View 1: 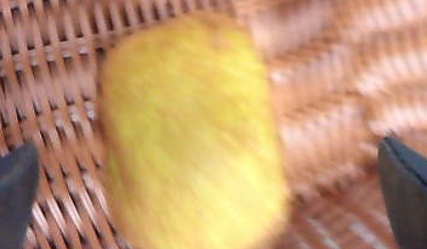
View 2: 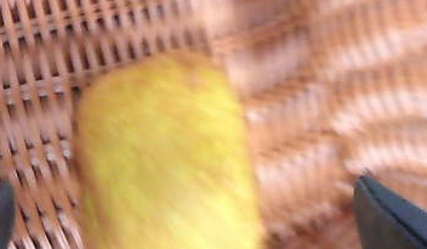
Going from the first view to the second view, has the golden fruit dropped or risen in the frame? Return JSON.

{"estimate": "dropped"}

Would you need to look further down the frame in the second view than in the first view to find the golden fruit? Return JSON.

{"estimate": "yes"}

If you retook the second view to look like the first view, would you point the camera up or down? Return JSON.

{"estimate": "down"}

